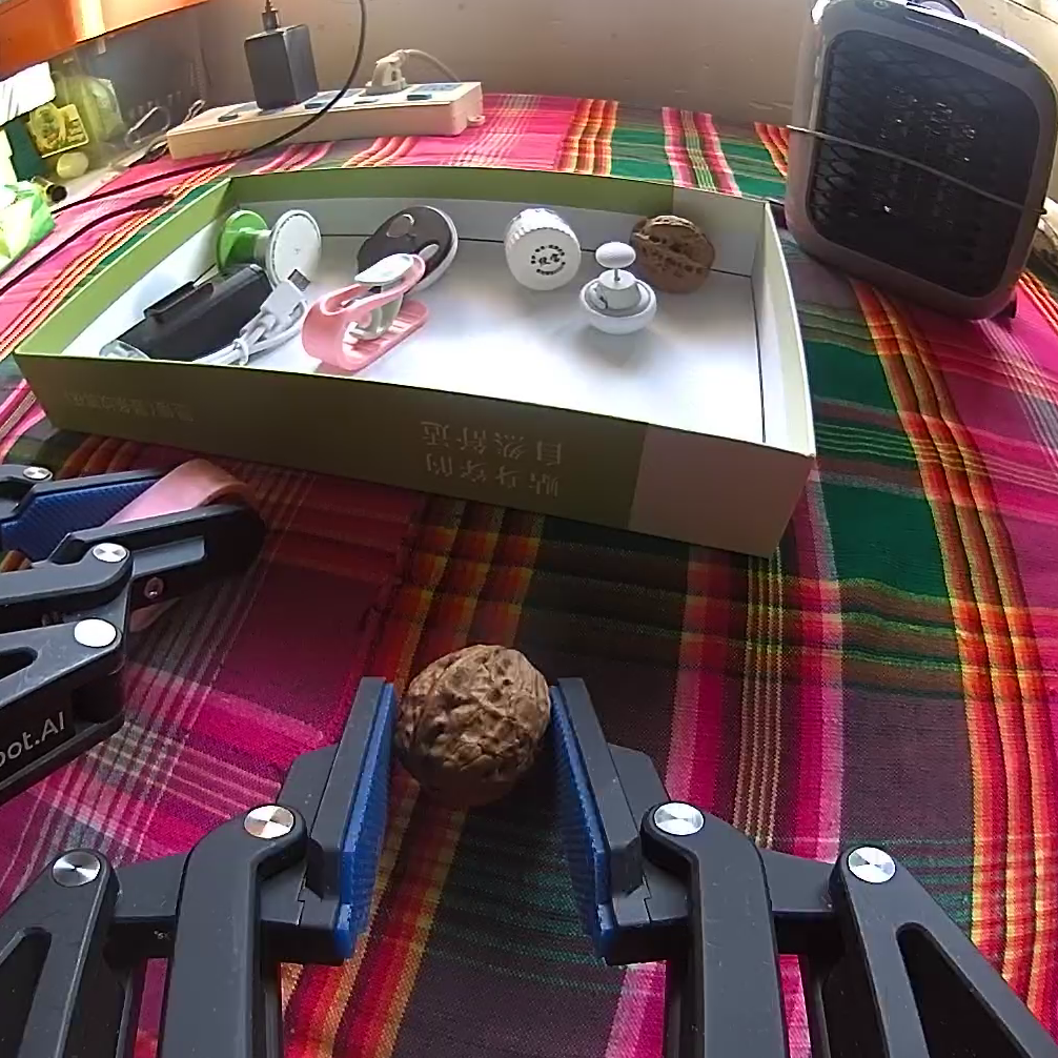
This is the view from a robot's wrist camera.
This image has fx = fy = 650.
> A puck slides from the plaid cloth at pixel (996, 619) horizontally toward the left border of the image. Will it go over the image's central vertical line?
yes
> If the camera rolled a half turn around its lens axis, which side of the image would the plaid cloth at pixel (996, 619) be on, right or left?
left
